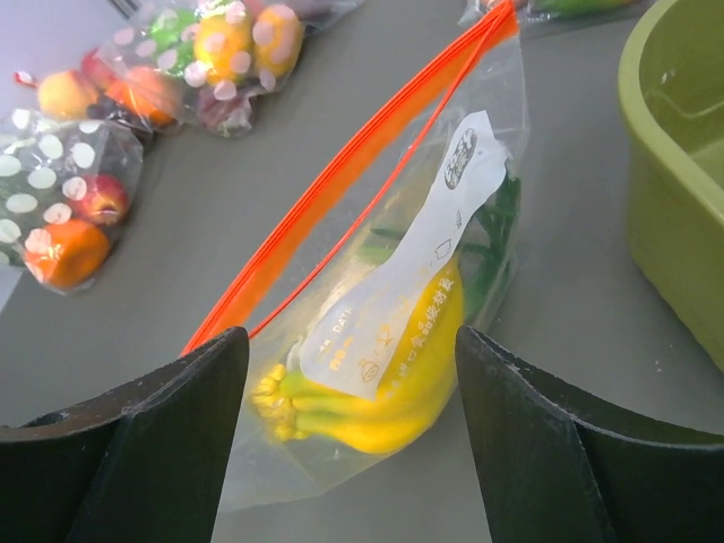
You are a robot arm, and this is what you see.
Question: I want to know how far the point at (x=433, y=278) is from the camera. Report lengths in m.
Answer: It's roughly 0.222 m from the lens.

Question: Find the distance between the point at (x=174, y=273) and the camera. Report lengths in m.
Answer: Depth: 0.506 m.

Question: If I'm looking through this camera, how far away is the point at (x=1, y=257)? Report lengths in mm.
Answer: Around 524 mm.

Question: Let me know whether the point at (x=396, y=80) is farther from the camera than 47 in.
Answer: no

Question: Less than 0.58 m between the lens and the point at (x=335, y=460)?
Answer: yes

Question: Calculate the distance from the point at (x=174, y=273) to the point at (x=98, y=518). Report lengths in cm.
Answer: It comes to 47.6 cm.

